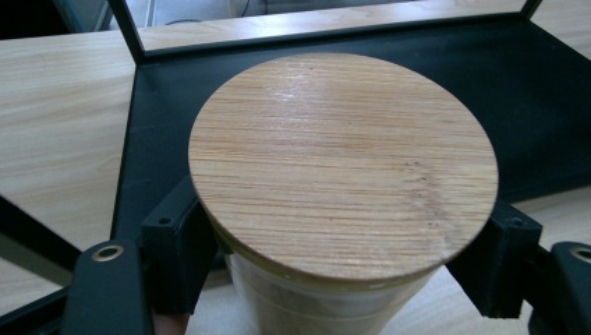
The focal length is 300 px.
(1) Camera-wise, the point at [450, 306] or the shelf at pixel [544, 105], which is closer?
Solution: It looks like the point at [450, 306] is nearer.
